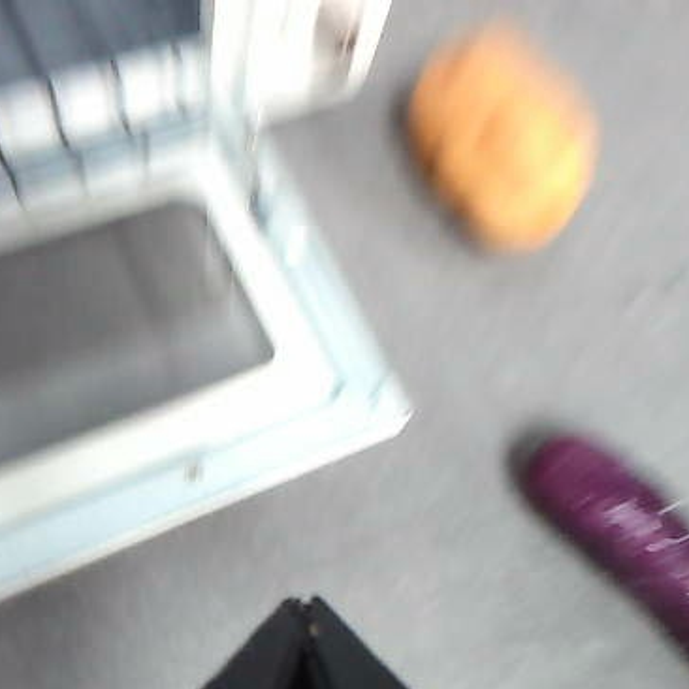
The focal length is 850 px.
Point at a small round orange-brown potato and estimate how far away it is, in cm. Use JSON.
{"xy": [503, 130], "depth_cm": 36.5}
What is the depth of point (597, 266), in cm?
42.6
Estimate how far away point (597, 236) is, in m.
0.432
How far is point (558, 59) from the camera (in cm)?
46.1
